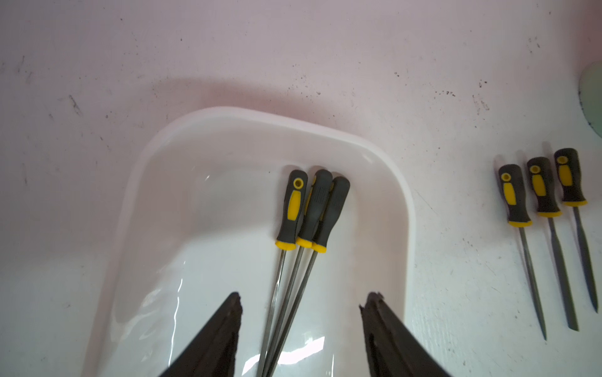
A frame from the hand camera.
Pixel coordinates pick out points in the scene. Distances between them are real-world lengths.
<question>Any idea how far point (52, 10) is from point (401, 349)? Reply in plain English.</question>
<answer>A string stretched from point (52, 10) to point (401, 349) would measure 0.308 meters.</answer>
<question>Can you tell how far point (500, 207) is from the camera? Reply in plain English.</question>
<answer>The camera sees point (500, 207) at a depth of 0.230 meters.</answer>
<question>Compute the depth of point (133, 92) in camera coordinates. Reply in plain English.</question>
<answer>The photo places point (133, 92) at a depth of 0.172 meters.</answer>
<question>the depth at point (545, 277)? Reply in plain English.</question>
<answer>The depth of point (545, 277) is 0.231 meters.</answer>
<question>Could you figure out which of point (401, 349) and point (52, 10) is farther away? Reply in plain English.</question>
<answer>Between point (52, 10) and point (401, 349), the one that lies farther from the camera is point (52, 10).</answer>
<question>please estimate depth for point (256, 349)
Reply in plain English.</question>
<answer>In this image, the depth of point (256, 349) is roughly 0.169 meters.</answer>
